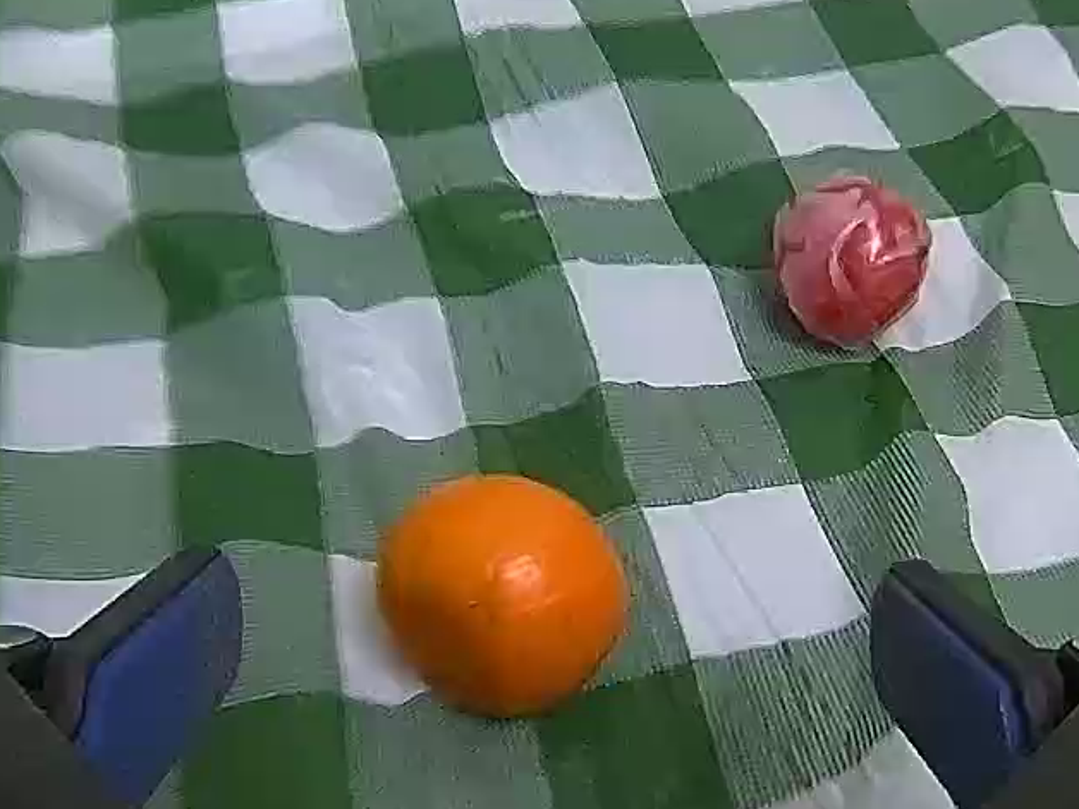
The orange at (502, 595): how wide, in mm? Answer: Approximately 34 mm.
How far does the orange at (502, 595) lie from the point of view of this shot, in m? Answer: Approximately 0.171 m.
